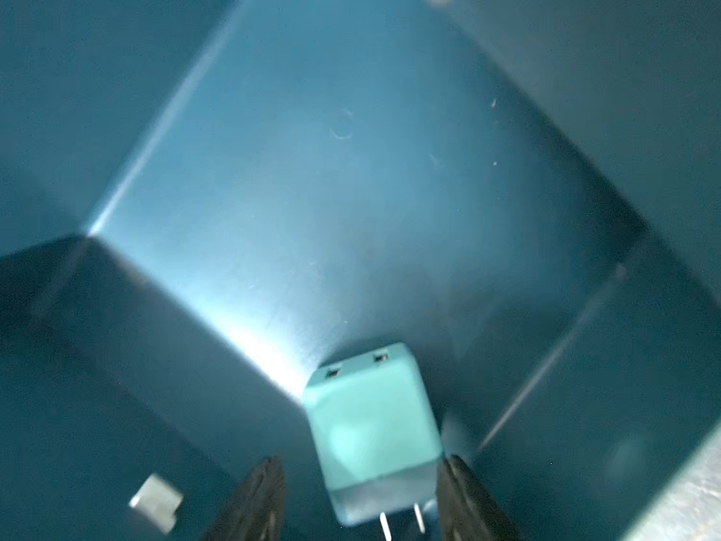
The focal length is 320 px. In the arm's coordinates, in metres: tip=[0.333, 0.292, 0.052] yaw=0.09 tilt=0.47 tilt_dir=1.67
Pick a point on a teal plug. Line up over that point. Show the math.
Teal plug: pixel (372, 436)
Going straight down, the gripper lands at: (361, 454)
Error right in the picture ≈ 0.004 m
Error up in the picture ≈ 0.006 m
Picture right, in the arm's axes = (cos(yaw), sin(yaw)) = (cos(0.09), sin(0.09)) = (0.996, 0.090)
Picture up, in the arm's axes = (-sin(yaw), cos(yaw)) = (-0.090, 0.996)
Move = error right × picture right + error up × picture up = 0.004 × (0.996, 0.090) + 0.006 × (-0.090, 0.996) = (0.003, 0.006) m
Goal = tip + move = (0.333, 0.292) + (0.003, 0.006) = (0.336, 0.298) m
Length of the move = √(0.003² + 0.006²) = 0.007 m
Already lined up (within 0.02 m)? 0.007 < 0.02, so yes
